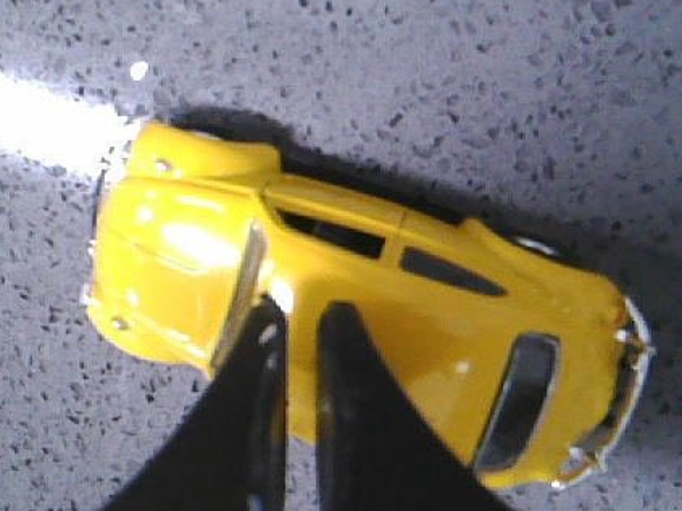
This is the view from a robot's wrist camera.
With respect to the gripper tips, the lateral displacement of the yellow beetle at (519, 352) is 3.7 cm right.
The image puts the yellow beetle at a depth of 13.1 cm.
